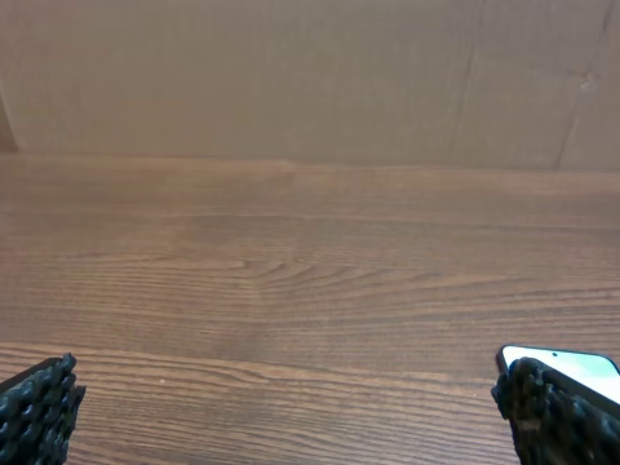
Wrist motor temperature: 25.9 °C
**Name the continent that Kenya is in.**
Kenya is in Africa.

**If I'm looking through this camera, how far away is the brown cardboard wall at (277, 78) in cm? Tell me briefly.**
Close to 56.5 cm.

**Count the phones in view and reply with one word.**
One

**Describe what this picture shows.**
Two black textured gripper fingers reach over a brown wood-grain surface with a phone at the lower right and a cardboard panel behind.

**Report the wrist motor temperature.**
25.9 °C

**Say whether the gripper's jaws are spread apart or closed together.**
The gripper's jaws are spread wide apart.

